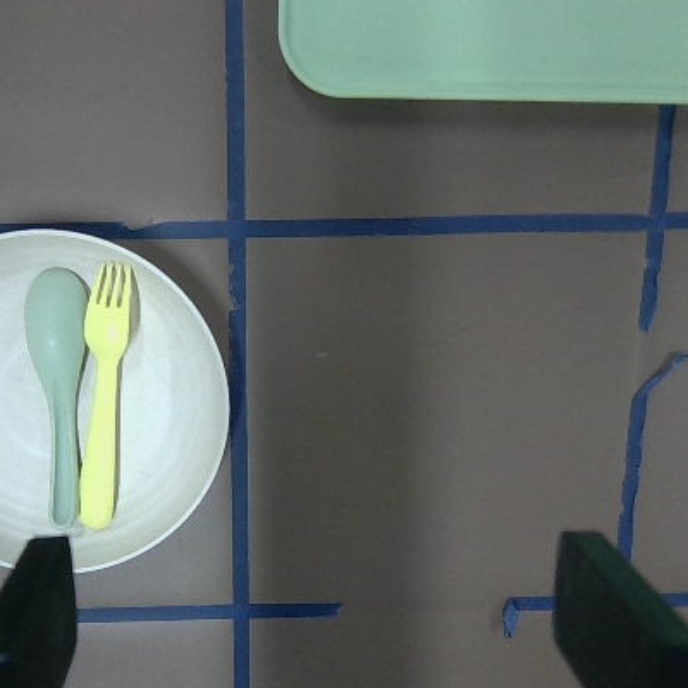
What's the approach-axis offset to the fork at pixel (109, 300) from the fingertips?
0.291 m in the pointing direction.
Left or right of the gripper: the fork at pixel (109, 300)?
Left, no doubt.
